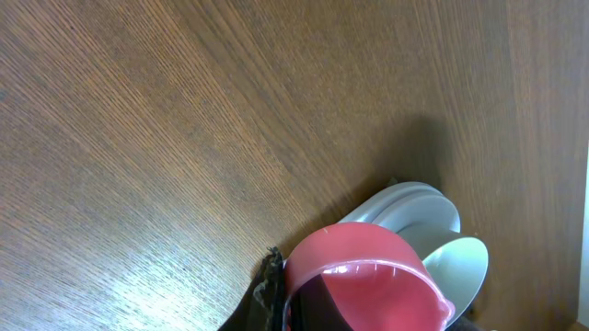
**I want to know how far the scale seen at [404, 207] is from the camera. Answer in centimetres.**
It's about 28.4 centimetres away.

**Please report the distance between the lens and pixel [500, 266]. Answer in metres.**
I'd say 0.499 metres.

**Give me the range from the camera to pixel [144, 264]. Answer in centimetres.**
23.6 centimetres.

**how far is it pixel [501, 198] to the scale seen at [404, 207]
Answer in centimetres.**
Best guess: 23.7 centimetres.

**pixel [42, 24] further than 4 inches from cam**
yes

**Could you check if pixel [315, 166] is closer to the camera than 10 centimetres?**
no

